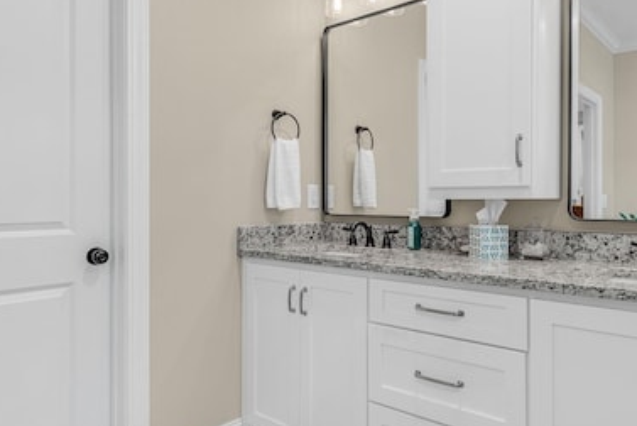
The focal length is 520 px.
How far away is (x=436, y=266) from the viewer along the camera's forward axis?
1.74 m

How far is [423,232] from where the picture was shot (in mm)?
2347

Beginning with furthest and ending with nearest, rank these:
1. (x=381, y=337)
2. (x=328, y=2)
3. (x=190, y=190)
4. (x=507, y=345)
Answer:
(x=328, y=2) > (x=190, y=190) > (x=381, y=337) > (x=507, y=345)

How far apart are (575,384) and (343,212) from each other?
150cm

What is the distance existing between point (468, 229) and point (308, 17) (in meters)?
1.39

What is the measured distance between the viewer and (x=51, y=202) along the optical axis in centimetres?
192

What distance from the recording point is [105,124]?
2036 millimetres

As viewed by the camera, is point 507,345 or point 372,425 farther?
point 372,425

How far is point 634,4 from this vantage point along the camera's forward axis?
1.76 metres

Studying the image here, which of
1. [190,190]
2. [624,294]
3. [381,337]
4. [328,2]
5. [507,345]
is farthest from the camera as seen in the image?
[328,2]

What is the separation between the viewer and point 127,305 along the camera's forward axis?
6.63 ft

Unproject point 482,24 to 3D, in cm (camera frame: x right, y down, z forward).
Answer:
(62, -70, 187)

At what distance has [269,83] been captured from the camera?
2.50 m

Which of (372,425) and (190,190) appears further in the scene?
(190,190)

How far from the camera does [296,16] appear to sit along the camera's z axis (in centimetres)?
263

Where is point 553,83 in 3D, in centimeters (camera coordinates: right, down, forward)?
(88, -49, 185)

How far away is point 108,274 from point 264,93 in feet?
3.46

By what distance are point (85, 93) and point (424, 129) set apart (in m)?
1.37

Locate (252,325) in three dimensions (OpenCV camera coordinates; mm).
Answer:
(-282, 496, 2335)

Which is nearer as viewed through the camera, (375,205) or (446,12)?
(446,12)

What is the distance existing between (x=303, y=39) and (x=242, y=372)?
166 cm

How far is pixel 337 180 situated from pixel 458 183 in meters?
0.84

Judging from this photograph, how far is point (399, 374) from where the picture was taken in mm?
1764
